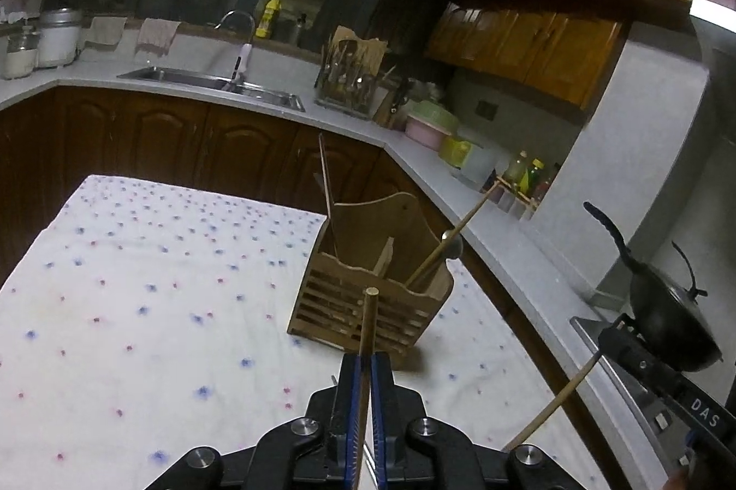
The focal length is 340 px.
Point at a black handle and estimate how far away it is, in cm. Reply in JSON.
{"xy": [591, 209], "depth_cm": 61.4}
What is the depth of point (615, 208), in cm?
71.0
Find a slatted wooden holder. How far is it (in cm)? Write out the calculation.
Position in the image: (385, 237)
Edges: (311, 251), (449, 294)
Span in pixels = √((449 - 311)² + (294 - 251)²) = 145 px
True span ≈ 14.6 cm
Depth = focal length · true span / span in pixels = 340 · 14.6 / 145 = 34.2 cm
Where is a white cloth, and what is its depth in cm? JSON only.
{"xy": [136, 340], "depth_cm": 28.2}
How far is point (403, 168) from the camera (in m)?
1.149
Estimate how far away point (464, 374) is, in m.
0.440
